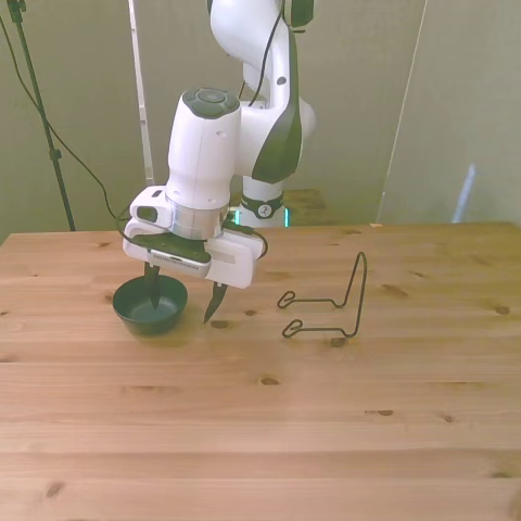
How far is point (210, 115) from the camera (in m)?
0.481
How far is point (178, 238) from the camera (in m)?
0.587
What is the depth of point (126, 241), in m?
0.628
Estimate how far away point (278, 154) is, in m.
0.564
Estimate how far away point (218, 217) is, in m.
0.561
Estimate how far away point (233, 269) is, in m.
0.602
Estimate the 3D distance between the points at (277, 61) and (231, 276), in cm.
32.2
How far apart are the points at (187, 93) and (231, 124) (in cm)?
6.4
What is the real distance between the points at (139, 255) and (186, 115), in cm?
23.0
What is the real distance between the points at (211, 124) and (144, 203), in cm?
14.9
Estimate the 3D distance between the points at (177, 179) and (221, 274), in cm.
15.6
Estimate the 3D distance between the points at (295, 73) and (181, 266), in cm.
32.3
